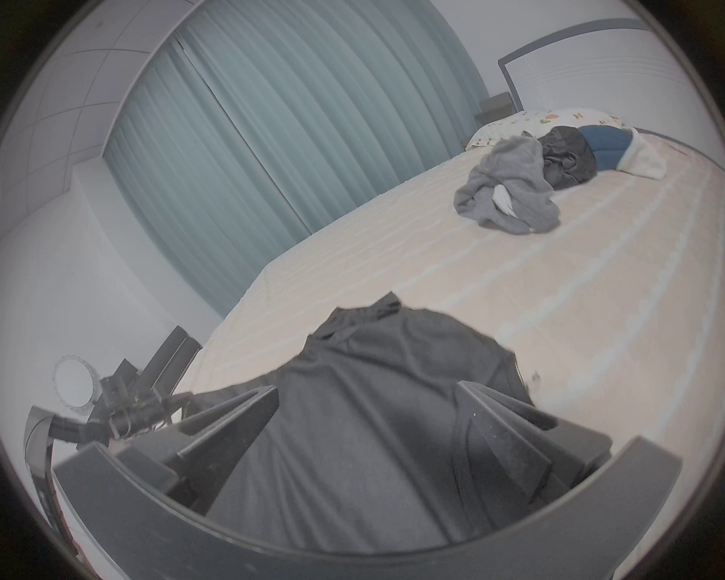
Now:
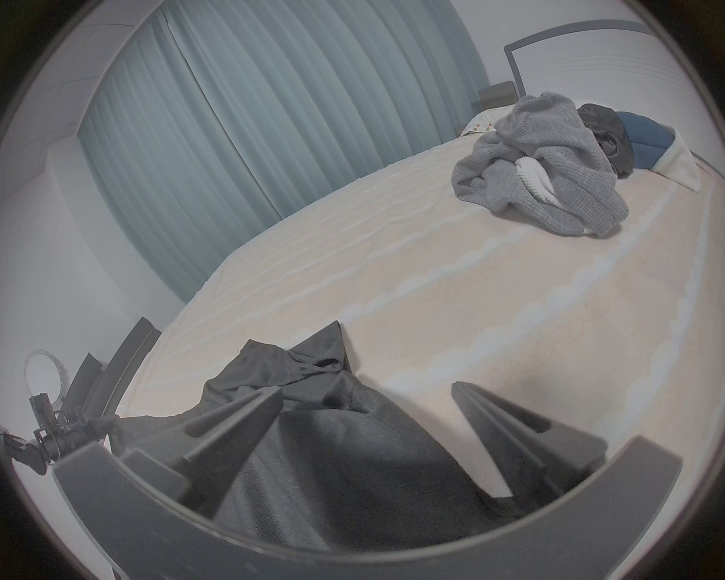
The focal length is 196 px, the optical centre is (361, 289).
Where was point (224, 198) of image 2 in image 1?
[256, 216]
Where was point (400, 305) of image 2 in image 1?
[426, 279]
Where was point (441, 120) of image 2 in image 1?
[446, 132]
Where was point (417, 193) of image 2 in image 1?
[431, 211]
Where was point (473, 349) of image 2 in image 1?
[462, 291]
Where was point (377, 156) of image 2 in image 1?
[391, 170]
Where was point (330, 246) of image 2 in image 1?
[373, 252]
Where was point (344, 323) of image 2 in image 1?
[396, 291]
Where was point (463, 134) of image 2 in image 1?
[468, 148]
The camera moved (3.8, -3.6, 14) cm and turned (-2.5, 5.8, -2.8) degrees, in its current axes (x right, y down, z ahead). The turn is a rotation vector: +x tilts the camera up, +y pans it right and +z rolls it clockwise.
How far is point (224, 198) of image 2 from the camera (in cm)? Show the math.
Same point in image 1: (256, 216)
Lens distortion: too large to triangulate
Estimated depth: about 116.7 cm
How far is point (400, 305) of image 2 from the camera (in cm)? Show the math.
Same point in image 1: (426, 279)
Lens distortion: small
Without the rotation = (426, 279) rotated by (2.5, -5.8, 2.8) degrees = (405, 273)
Disparity in y = 273 - 305 = -32 px
Pixels from centre = 273 - 289 = -16 px
Depth = (focal length * move down - pixels from centre * move ahead) / disparity = (196 * (-3.6) - (-16) * 14) / (-32) = (-705.6 - (-224)) / (-32) = -481.6 / (-32) = 15.1 cm
